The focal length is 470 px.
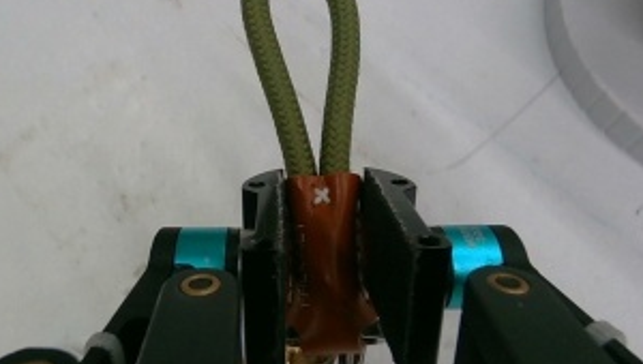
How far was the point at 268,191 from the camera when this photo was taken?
0.096 m

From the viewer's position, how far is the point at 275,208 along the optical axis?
8.9cm

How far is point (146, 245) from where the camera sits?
18.6 cm

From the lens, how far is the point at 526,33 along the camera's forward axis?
211 mm

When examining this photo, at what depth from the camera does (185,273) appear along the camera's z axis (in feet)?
0.236

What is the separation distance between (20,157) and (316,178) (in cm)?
18.0

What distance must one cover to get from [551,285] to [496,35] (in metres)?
0.163

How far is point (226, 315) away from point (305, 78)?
163 mm

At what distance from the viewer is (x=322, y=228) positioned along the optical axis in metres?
0.095

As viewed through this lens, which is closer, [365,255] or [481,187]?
[365,255]

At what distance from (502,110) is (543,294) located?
0.142 metres

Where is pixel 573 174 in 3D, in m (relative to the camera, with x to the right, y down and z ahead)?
(0.095, -0.003, 0.186)

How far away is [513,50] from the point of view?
0.686ft

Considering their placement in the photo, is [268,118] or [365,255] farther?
[268,118]

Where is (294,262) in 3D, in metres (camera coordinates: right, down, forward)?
(-0.006, 0.017, 0.097)

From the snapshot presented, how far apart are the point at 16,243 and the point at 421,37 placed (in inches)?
7.93

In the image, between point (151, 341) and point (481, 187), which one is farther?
point (481, 187)

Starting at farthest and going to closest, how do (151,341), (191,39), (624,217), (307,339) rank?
1. (191,39)
2. (624,217)
3. (307,339)
4. (151,341)

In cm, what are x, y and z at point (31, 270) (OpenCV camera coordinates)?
(-12.3, 3.8, 18.5)

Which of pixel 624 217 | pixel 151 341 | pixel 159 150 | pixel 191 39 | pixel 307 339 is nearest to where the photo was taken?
pixel 151 341

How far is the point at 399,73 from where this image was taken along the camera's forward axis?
0.209 meters

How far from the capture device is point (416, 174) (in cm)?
19.0

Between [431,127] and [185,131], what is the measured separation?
107 millimetres
